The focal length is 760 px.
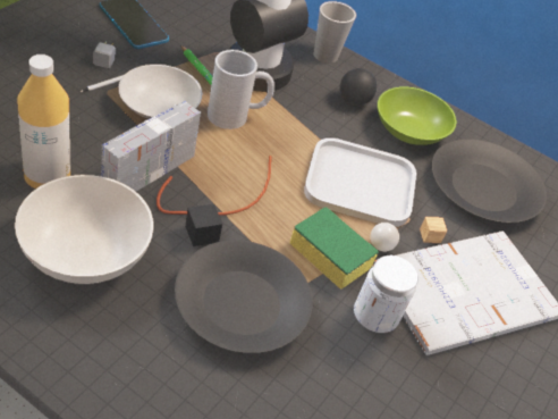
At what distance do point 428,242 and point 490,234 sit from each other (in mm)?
103

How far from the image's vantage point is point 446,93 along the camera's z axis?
1677 millimetres

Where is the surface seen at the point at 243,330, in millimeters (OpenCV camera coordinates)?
(-48, 163, 1014)

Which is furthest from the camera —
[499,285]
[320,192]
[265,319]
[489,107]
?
[489,107]

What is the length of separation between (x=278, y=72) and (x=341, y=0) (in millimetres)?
419

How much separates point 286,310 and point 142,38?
2.107 feet

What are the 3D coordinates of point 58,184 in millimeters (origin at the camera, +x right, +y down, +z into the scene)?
(-313, -36, 1066)

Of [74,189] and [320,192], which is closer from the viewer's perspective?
[74,189]

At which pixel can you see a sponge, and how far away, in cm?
(334, 246), 110.0 cm

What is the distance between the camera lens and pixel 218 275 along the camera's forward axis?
1070 millimetres

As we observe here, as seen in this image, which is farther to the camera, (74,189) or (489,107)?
(489,107)

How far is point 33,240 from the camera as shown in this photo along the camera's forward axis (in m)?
1.03

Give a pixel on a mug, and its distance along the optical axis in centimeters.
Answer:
[235, 89], 123.3 centimeters

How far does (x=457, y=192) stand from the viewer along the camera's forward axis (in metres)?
1.29

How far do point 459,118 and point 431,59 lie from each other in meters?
0.27

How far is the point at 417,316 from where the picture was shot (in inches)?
42.40

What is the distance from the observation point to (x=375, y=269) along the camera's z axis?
3.306ft

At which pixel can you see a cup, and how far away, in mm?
[332, 31], 1418 mm

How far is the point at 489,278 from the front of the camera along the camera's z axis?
115.2cm

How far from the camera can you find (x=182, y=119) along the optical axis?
1145 mm
